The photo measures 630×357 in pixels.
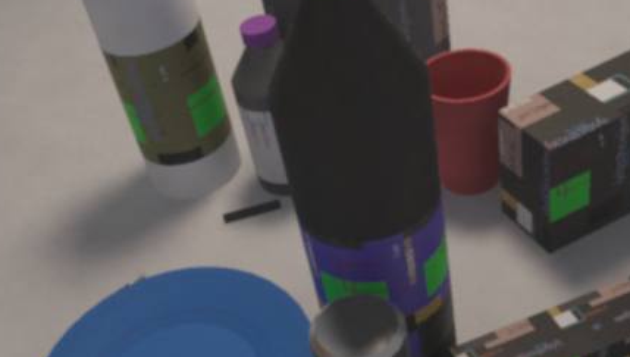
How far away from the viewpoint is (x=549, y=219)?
2.085ft

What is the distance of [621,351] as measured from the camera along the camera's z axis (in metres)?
0.550

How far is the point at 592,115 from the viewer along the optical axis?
2.021 feet

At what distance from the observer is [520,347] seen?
1.813 ft

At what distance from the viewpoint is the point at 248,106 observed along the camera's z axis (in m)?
0.710

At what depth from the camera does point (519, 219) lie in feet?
2.233

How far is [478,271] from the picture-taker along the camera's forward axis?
65.9cm

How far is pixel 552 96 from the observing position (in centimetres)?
64.1

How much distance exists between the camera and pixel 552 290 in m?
0.632
